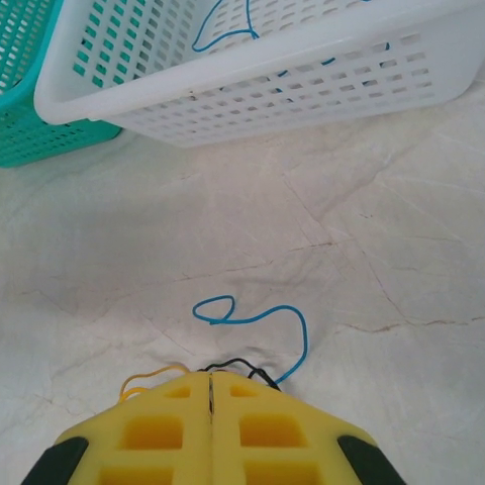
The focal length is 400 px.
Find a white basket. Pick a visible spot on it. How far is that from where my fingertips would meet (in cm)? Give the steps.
Where the fingertips would meet: pixel (210, 393), depth ≈ 9.3 cm
White basket: pixel (322, 83), depth ≈ 18.6 cm
Forward = object depth − fingertip depth = 18.6 − 9.3 = 9.3 cm
Right of the fingertips ≈ 5.4 cm
Down from the fingertips ≈ -11.1 cm
Straight-line distance = √(forward² + right² + down²) = √(9.3² + 5.4² + (-11.1)²) = 15.5 cm
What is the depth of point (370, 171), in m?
0.222
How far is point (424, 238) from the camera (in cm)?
19.5
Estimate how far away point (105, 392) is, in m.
0.274
